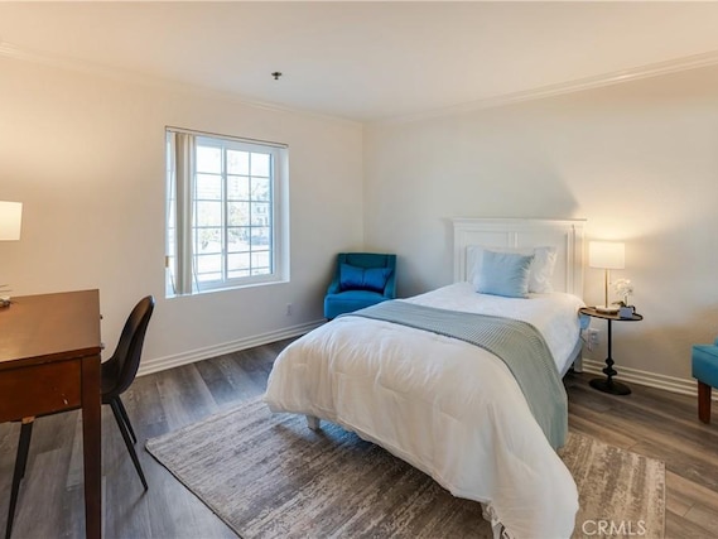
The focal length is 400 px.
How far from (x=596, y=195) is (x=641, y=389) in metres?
1.60

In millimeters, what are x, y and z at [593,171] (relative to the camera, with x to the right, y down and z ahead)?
(1979, -833, 3467)

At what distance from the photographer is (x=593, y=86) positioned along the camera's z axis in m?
3.41

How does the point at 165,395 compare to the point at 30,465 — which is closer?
the point at 30,465

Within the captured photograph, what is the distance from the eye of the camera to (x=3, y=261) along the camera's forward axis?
2655mm

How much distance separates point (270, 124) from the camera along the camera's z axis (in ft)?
13.4

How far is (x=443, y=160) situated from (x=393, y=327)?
2.65 m

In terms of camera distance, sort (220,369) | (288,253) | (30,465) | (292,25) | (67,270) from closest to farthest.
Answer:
(30,465) → (292,25) → (67,270) → (220,369) → (288,253)

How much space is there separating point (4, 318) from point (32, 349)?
649mm

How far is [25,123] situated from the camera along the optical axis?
2684mm

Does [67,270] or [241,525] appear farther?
[67,270]

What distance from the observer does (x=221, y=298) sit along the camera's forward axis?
151 inches

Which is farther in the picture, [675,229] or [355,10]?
[675,229]

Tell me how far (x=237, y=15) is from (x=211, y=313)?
2517 mm

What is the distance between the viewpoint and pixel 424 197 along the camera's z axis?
179 inches

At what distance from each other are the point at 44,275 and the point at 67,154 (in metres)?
0.91

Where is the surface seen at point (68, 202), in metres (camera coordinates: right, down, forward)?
(-2.18, -0.50, 2.90)

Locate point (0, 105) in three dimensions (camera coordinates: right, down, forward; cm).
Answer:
(-242, -110, 258)

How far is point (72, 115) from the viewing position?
287cm

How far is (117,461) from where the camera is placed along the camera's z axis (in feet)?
6.89

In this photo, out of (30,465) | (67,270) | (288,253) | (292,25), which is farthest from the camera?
(288,253)

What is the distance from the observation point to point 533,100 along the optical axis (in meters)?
3.73

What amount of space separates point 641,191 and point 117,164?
13.7 ft
